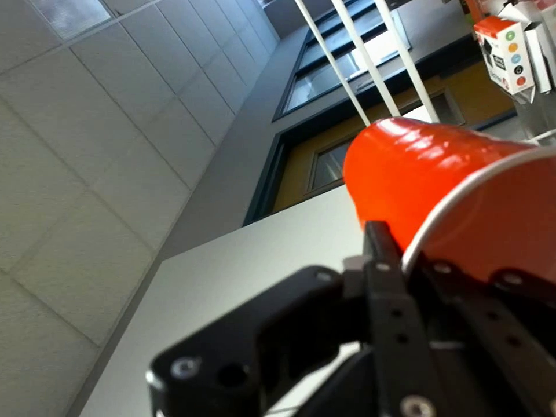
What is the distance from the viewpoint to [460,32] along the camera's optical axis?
3.629 m

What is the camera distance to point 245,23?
185.22 inches

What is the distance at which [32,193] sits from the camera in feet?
7.302

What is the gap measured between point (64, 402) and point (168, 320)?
0.782 m

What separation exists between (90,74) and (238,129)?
1426 mm

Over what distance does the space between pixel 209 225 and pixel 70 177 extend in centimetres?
95.3

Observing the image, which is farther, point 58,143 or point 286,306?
point 58,143

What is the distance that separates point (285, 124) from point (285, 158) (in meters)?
0.321

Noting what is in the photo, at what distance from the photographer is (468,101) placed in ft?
10.803

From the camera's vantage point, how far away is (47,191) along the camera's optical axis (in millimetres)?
2294

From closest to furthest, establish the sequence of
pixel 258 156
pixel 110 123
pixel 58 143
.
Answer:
pixel 58 143 < pixel 110 123 < pixel 258 156

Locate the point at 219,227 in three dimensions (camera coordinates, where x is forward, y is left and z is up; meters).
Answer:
(2.985, 0.402, -0.135)

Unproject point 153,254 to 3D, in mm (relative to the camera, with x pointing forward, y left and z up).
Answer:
(2824, 807, -301)

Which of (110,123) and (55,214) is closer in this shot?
(55,214)

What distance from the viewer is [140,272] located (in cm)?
269.5

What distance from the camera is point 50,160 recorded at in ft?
7.732

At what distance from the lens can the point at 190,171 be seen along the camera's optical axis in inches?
131.72

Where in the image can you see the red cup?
[420,168]
